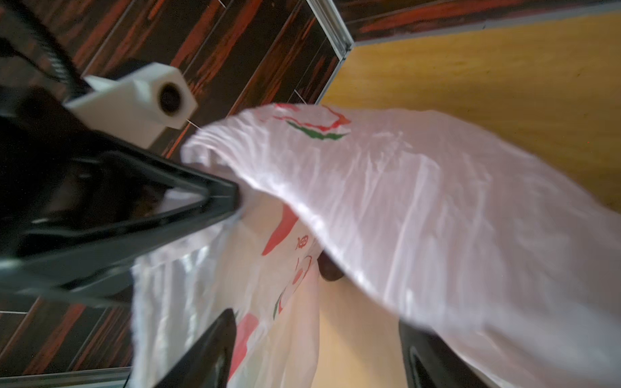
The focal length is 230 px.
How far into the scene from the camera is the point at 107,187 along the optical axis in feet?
0.358

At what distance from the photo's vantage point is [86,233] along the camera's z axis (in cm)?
9.1

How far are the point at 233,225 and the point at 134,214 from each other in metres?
0.053

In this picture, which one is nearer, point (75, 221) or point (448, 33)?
point (75, 221)

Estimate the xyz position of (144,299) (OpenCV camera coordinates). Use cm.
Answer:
(-7.5, 4.4, 10.4)

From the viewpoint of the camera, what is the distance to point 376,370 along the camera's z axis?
0.283m

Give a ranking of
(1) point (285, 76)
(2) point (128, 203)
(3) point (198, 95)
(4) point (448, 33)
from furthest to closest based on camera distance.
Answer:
(1) point (285, 76), (3) point (198, 95), (4) point (448, 33), (2) point (128, 203)

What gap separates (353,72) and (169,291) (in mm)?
584

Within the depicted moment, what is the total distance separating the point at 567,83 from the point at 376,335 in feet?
1.267

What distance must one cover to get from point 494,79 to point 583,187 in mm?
188

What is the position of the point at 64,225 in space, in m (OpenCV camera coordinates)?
(-0.098, 0.012, 0.093)

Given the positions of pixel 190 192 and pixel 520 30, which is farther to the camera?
pixel 520 30

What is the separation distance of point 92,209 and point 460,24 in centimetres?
59.3

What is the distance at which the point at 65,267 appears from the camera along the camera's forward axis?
0.298ft

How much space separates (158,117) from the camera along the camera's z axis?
16.0 centimetres

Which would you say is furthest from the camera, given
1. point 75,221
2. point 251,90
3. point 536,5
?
point 251,90

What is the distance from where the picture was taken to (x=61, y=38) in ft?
1.184

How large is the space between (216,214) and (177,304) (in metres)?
0.045

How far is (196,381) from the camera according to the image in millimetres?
68

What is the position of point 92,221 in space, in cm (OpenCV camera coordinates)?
(-9.6, 1.1, 10.1)

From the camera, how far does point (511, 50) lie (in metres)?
0.335

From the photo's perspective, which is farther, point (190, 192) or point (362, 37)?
point (362, 37)

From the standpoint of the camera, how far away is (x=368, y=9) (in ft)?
1.716
